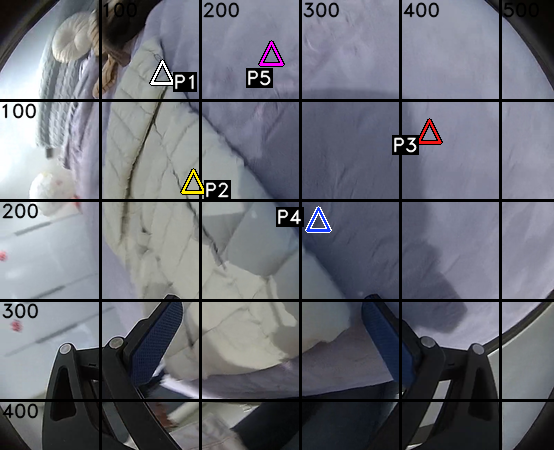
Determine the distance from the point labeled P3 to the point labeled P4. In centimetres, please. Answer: 9.6 cm
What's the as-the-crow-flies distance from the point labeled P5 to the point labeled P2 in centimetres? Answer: 13.0 cm
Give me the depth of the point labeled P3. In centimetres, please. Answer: 8.3 cm
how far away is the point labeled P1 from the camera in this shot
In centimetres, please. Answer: 17.3 cm
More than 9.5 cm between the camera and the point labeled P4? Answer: yes
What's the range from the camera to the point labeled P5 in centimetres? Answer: 12.5 cm
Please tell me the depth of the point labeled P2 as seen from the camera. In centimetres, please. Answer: 17.1 cm
